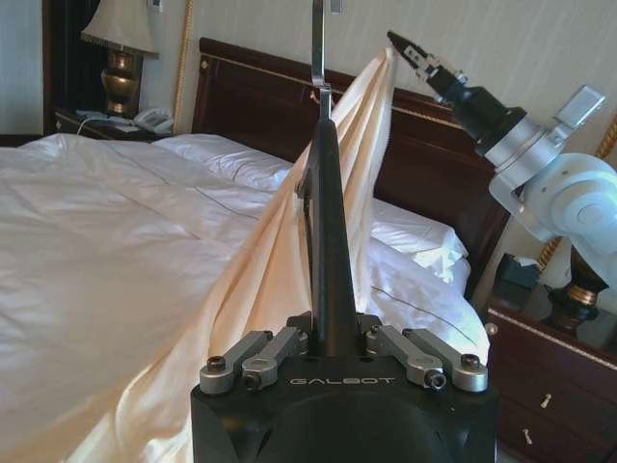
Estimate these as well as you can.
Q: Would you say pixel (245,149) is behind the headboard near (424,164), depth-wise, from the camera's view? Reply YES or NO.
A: YES
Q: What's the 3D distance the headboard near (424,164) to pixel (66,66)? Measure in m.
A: Roughly 3.121 m
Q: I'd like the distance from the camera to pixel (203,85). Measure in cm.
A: Roughly 230.2 cm
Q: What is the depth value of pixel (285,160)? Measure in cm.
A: Roughly 217.6 cm
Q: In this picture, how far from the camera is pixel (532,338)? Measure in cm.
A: Roughly 130.2 cm
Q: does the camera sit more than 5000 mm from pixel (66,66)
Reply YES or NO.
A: NO
